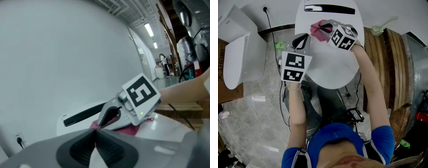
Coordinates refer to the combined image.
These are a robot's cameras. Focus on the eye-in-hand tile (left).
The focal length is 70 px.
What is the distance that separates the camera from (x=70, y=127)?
215 millimetres

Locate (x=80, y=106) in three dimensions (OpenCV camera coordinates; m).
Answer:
(-0.203, 0.185, 0.519)

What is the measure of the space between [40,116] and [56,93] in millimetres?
205

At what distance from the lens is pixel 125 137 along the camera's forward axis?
0.066 metres

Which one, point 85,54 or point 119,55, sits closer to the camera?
point 85,54

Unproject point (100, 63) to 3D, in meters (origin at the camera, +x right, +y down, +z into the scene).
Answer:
(-0.055, -0.234, 0.772)

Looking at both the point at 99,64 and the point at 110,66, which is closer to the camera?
the point at 99,64

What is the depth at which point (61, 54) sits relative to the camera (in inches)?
19.57

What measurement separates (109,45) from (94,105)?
954 millimetres

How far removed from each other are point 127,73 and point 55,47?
1075 millimetres

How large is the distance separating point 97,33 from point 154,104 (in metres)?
1.093

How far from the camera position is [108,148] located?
6.4cm

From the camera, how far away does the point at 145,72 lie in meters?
2.083

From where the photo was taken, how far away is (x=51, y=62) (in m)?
0.423

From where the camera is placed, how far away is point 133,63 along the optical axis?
1.498 metres

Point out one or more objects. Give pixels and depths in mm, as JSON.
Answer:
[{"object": "cloth", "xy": [128, 130], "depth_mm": 160}]

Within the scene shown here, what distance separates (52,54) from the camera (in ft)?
1.449

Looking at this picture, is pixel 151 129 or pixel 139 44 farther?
pixel 139 44
